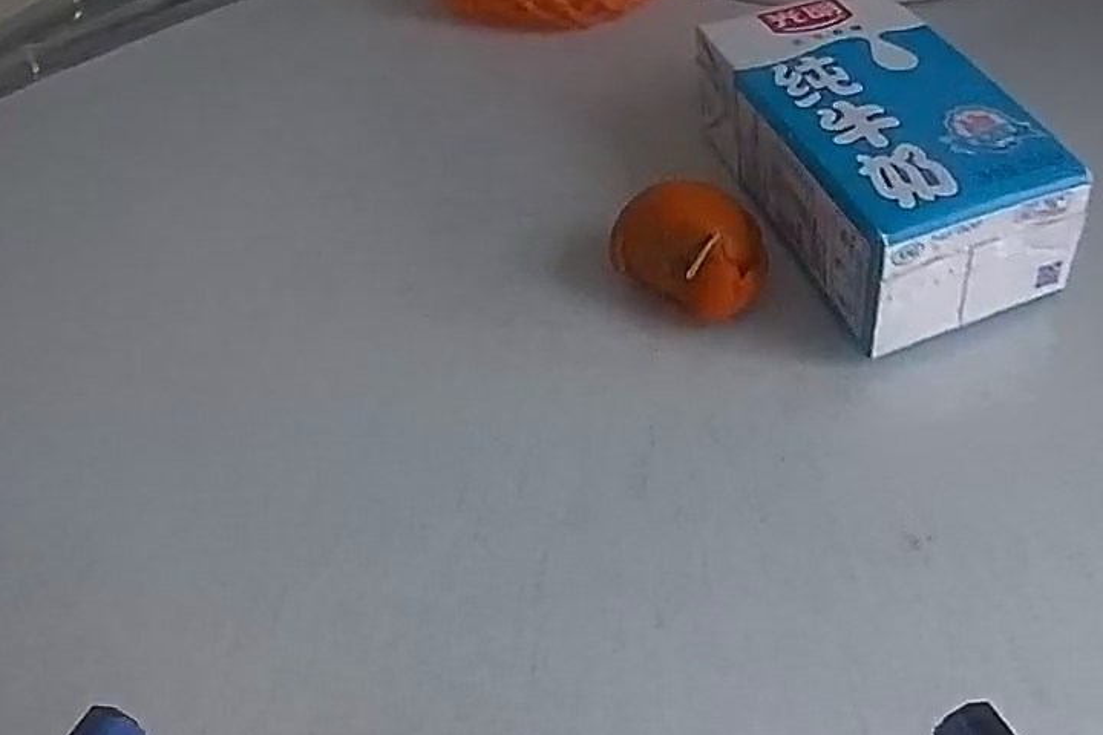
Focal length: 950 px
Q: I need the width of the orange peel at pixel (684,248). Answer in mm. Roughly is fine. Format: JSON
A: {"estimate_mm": 40}
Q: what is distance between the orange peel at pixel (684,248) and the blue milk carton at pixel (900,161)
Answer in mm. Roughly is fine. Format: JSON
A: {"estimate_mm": 58}
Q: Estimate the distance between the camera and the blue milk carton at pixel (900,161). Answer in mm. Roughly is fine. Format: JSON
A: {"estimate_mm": 202}
